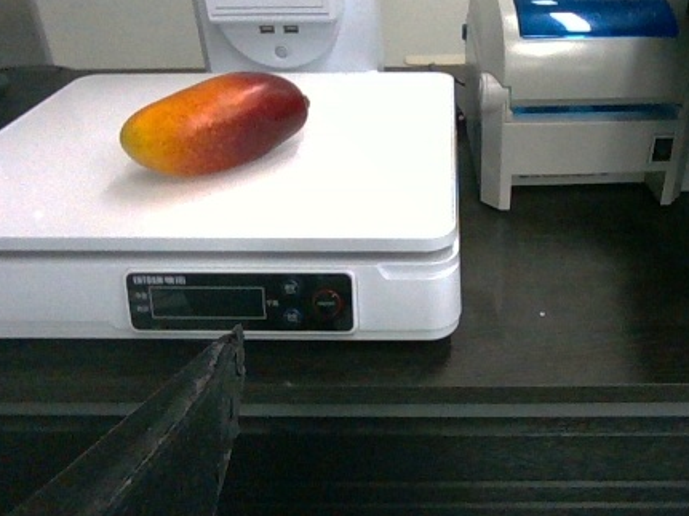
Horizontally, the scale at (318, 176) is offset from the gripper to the left.
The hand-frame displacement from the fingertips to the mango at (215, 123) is 6.1 inches left, 3.5 inches down and 11.7 inches forward.
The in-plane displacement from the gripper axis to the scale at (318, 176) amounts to 3.7 inches left and 5.0 inches down.
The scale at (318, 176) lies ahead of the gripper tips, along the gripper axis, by 11.8 inches.
